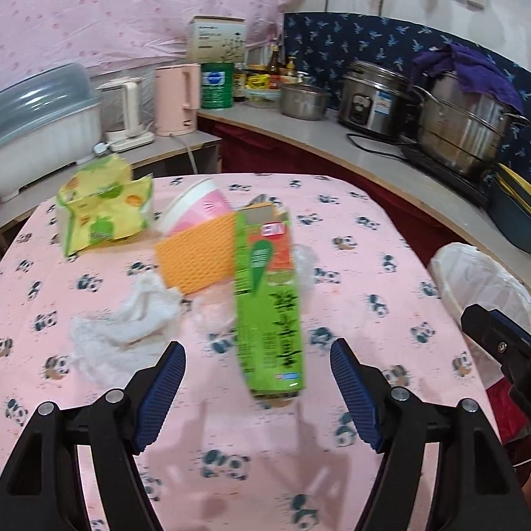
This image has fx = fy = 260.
Q: In the picture, would the white bag seen at (467, 277) be moved right or left to get to the green drink carton seen at (266, 284)?
A: left
Q: The green drink carton seen at (266, 284) remains still. In the picture, must the tall pink kettle travel down or up to get to it?
A: down
Q: Please state whether the white bag seen at (467, 277) is down or up from the tall pink kettle in the image frame.
A: down
